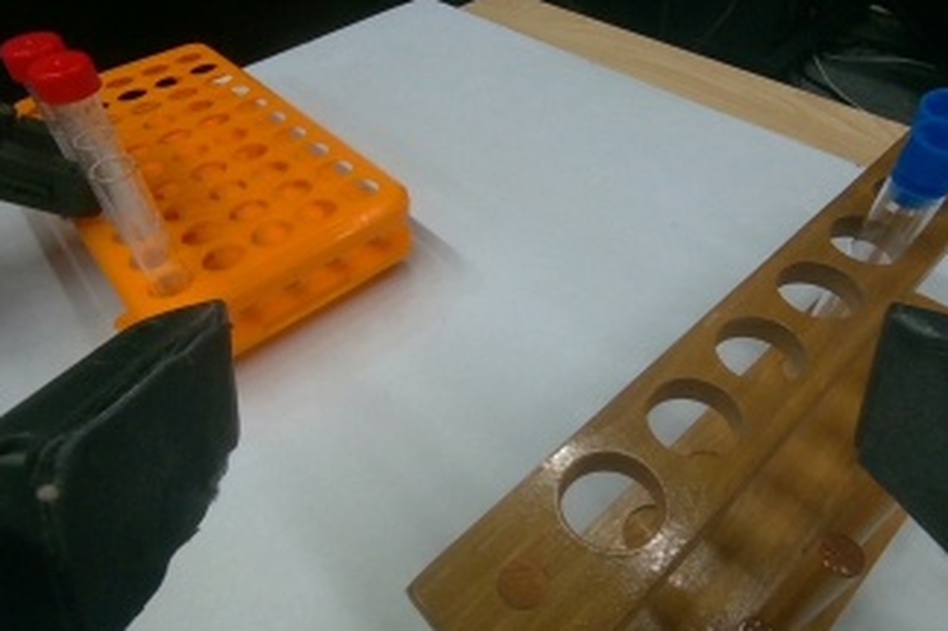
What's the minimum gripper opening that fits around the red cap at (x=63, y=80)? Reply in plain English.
The width of the red cap at (x=63, y=80) is 0.8 inches.
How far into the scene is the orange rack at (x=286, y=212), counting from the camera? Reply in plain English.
From the lens, the orange rack at (x=286, y=212) is about 11.1 inches away.
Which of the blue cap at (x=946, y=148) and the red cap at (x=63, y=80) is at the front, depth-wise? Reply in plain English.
In the comparison between the blue cap at (x=946, y=148) and the red cap at (x=63, y=80), the closer to the camera is the blue cap.
